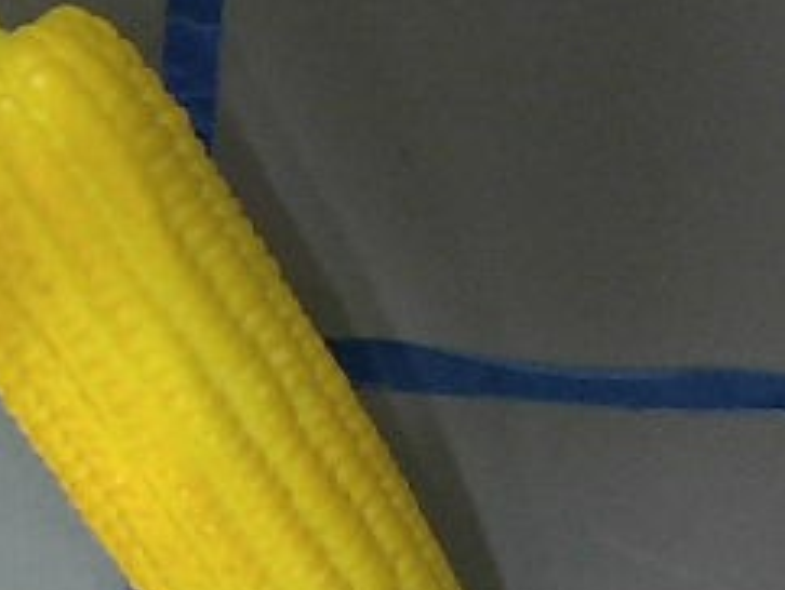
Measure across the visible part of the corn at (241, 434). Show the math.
Physical size ≈ 4.7 cm
Edge pixels: (96, 531), (336, 371)
Size in pixels = √((336 − 96)² + (531 − 371)²) = 288 px
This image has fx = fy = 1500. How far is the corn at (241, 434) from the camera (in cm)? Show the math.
Distance from the camera = focal length × physical size / size in pixels = 1500 × 4.7 / 288 = 24.5 cm
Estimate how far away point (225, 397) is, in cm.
23.1
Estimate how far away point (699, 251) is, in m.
0.276
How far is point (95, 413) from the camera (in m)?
0.231
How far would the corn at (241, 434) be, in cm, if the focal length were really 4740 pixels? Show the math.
Distance from the camera = focal length × physical size / size in pixels = 4740 × 4.7 / 288 = 77.4 cm
